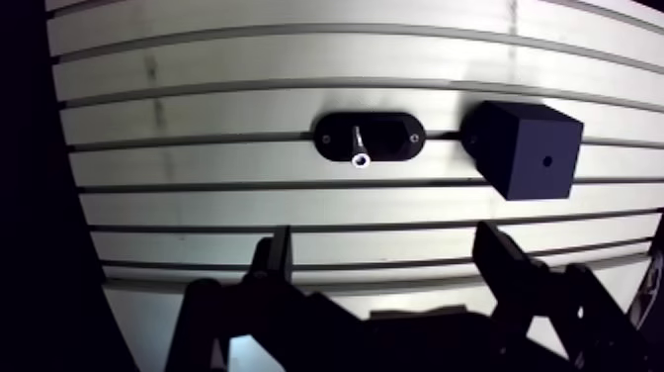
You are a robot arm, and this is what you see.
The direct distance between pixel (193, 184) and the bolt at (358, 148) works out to 17.9 cm.
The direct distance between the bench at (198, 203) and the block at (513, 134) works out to 31.0 cm.
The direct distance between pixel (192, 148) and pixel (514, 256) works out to 30.7 cm.
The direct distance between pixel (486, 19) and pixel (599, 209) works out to 28.9 cm.
